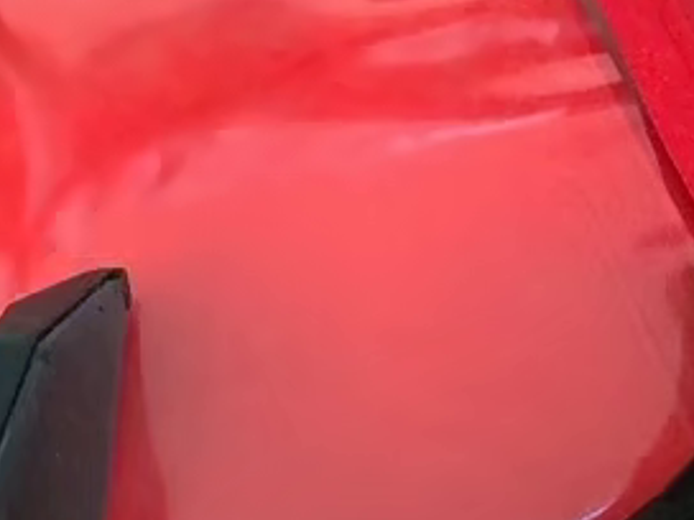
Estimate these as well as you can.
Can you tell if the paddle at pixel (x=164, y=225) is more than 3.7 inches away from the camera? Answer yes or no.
Yes
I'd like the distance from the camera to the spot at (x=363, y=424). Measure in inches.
4.9 inches
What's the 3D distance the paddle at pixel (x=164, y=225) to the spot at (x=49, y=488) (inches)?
2.1 inches
